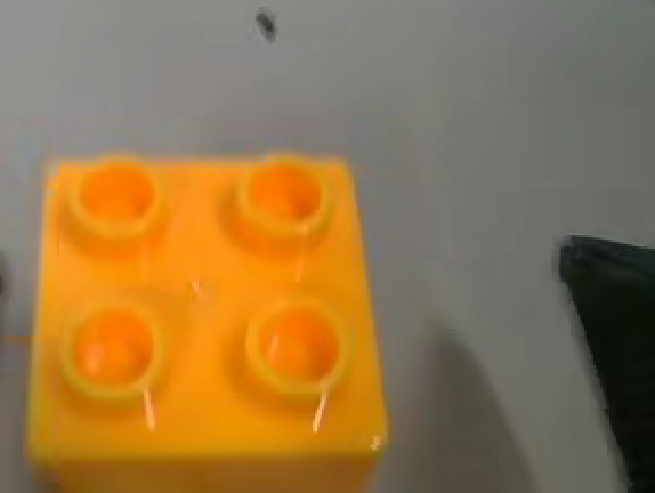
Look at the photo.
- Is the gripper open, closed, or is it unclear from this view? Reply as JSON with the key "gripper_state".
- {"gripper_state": "unclear"}
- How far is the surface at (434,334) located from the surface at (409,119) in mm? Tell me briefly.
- Just about 40 mm.
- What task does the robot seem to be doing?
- Probably picking up a toy block
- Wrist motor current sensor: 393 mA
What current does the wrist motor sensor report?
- 393 mA
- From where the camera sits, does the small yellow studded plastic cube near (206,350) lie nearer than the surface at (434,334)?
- yes
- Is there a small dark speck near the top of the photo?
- Yes, there is a small dark speck near the top.
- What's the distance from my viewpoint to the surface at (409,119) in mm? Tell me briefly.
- Maybe 148 mm.
